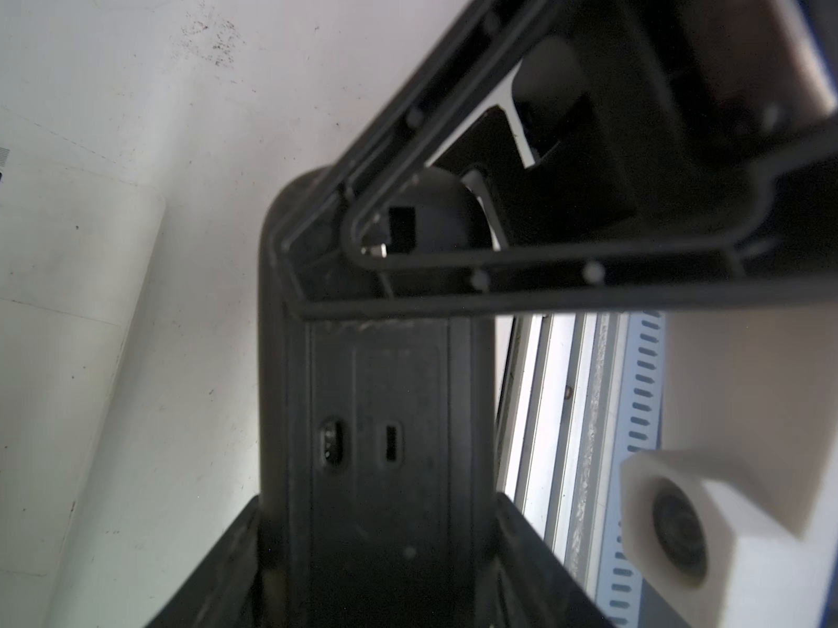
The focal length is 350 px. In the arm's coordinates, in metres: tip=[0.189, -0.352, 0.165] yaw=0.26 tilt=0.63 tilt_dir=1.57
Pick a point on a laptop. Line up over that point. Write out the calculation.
Laptop: pixel (21, 238)
Spot straight below the gripper: (384, 509)
Error right in the image ≈ -0.195 m
Error up in the image ≈ 0.107 m
Image right, in the arm's axes = (cos(yaw), sin(yaw)) = (cos(0.26), sin(0.26)) = (0.966, 0.257)
Image up, in the arm's axes = (-sin(yaw), cos(yaw)) = (-0.257, 0.966)
Move = error right × image right + error up × image up = -0.195 × (0.966, 0.257) + 0.107 × (-0.257, 0.966) = (-0.216, 0.053) m
Target = tip + move = (0.189, -0.352) + (-0.216, 0.053) = (-0.027, -0.299) m
Distance to move = √((-0.216)² + 0.053²) = 0.222 m
Lined up before the move (within 0.02 m)? 0.222 ≥ 0.02, so no
